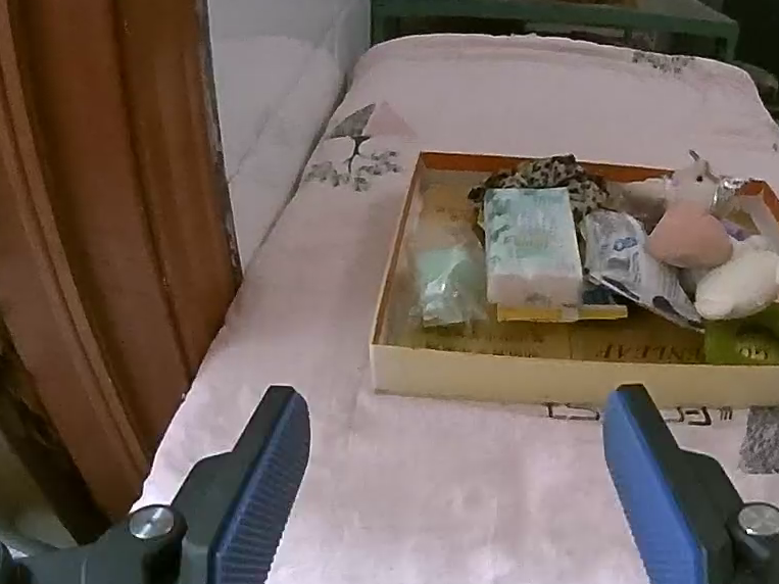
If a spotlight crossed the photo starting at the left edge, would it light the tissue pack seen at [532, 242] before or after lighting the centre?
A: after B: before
A: after

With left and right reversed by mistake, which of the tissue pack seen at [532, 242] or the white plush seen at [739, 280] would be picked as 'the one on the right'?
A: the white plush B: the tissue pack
B: the tissue pack

